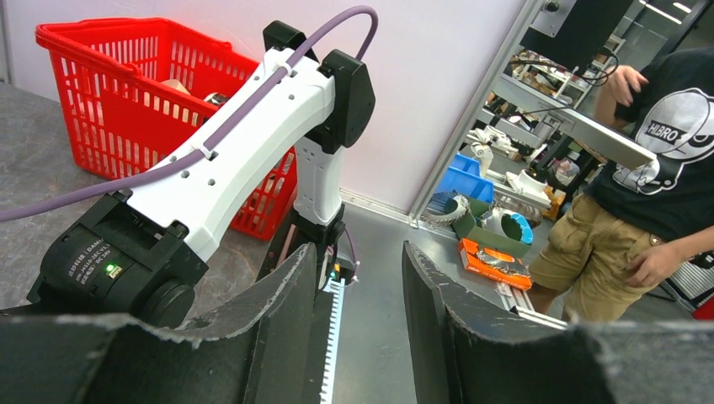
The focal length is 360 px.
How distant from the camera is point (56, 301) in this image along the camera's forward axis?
228 millimetres

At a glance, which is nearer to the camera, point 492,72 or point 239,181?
point 239,181

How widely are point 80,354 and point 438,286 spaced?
7.8cm

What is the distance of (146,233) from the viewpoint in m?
0.237

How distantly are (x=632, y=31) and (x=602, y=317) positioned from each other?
5535mm

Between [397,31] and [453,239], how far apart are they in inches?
21.04

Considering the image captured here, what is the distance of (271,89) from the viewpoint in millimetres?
293

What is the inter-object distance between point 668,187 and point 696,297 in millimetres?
3402

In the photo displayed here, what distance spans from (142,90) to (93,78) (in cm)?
8.6

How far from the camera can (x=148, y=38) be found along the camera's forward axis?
0.741 m

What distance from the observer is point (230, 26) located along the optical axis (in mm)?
781

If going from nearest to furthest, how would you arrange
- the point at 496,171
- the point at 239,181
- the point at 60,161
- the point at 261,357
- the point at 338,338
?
1. the point at 261,357
2. the point at 239,181
3. the point at 338,338
4. the point at 60,161
5. the point at 496,171

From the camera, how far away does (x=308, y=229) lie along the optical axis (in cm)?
59.3

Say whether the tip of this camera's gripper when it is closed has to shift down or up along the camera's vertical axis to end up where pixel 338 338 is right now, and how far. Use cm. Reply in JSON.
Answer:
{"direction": "down", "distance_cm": 19.8}

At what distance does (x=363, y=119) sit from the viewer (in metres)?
0.396

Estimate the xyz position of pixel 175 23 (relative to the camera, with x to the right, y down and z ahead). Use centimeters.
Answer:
(-40.1, -38.5, 77.1)

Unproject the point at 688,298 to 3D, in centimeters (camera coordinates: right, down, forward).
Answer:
(300.6, 88.5, 332.4)

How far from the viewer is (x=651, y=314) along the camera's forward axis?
2.898 m

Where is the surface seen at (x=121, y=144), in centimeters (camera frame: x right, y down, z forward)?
(-40.8, -9.9, 61.0)

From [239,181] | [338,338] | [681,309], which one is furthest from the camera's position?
[681,309]

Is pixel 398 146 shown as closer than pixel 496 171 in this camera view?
Yes

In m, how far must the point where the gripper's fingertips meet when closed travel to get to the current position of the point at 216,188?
0.149

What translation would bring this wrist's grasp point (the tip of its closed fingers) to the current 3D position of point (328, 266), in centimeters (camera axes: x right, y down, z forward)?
(-6.1, 9.9, 52.5)

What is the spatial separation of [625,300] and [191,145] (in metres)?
1.232

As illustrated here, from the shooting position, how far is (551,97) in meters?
0.892

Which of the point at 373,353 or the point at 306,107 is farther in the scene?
the point at 373,353

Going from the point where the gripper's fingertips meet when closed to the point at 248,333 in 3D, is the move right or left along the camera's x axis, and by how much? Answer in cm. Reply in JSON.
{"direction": "left", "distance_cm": 1.8}
